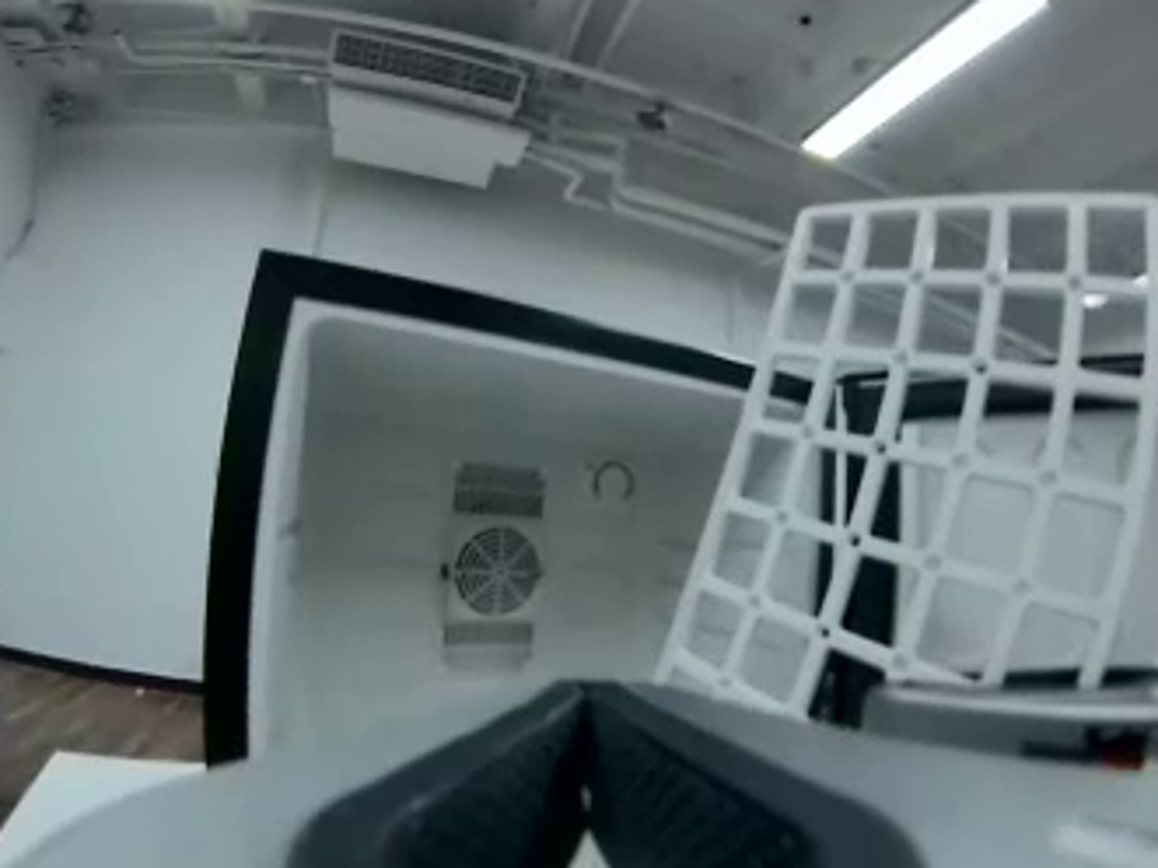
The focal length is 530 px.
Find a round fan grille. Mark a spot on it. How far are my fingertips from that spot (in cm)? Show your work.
Where the fingertips would meet: at (590, 672), depth ≈ 11.0 cm
Round fan grille: at (498, 568), depth ≈ 48.0 cm
Ahead = object depth - fingertip depth = 48.0 - 11.0 = 37.0 cm
Right of the fingertips ≈ -6.0 cm
Down from the fingertips ≈ 7.6 cm
Total distance = sqrt(ahead^2 + right^2 + down^2) = sqrt(37.0^2 + (-6.0)^2 + 7.6^2) = 38.2 cm
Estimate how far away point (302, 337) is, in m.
0.245
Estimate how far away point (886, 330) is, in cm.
377.1
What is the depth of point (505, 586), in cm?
48.2
